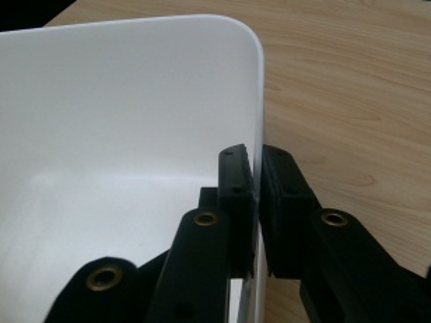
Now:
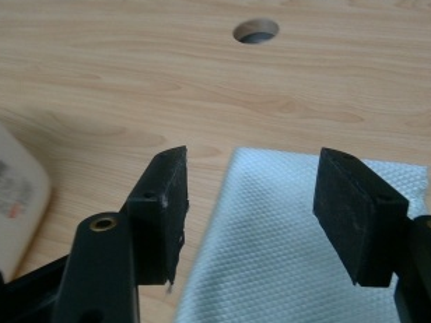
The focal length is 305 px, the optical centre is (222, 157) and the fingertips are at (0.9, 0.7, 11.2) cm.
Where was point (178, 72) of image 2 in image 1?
[372, 98]
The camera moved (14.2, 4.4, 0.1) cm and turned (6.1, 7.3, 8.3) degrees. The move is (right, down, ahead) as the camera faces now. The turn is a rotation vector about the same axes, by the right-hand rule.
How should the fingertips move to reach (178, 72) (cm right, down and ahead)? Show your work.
In image 1: (372, 98)
Lens distortion: small
Corrected for the turn = (372, 98) rotated by (-6.1, -7.3, -8.3) degrees = (317, 116)
Parallax in x = 317 - 178 = 139 px
Pixels from centre = 317 - 222 = 95 px
Depth = (focal length * move right - pixels from centre * move ahead) / parallax = (305 * 14.2 - 95 * 0.1) / 139 = (4331 - 9.5) / 139 = 4321.5 / 139 = 31.1 cm
Right of the camera = (x - centre x) * depth / focal length = (178 - 222) * 31.1 / 305 = -4.5 cm
Down from the camera = (y - centre y) * depth / focal length = (72 - 157) * 31.1 / 305 = -8.7 cm
Offset = (right, down, depth) - fingertips = (-4.5, -8.7, 31.1) - (0.9, 0.7, 11.2) = (-5.4, -9.4, 19.9) cm
Between the fingers? no
